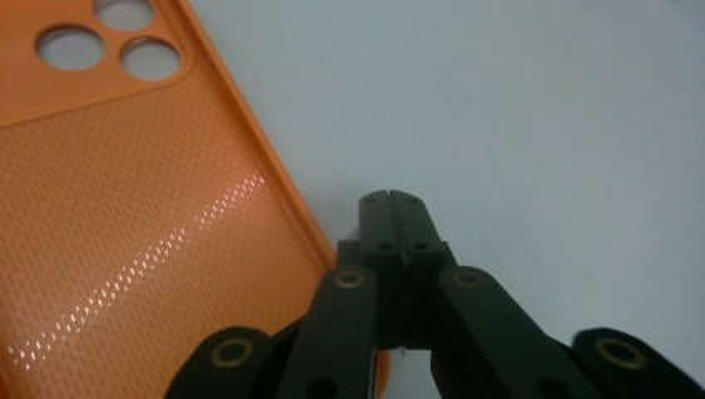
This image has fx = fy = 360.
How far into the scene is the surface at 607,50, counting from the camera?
around 0.202 m
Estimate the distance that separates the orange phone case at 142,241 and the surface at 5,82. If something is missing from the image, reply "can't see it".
around 0.048 m
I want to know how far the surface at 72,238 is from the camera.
around 0.080 m
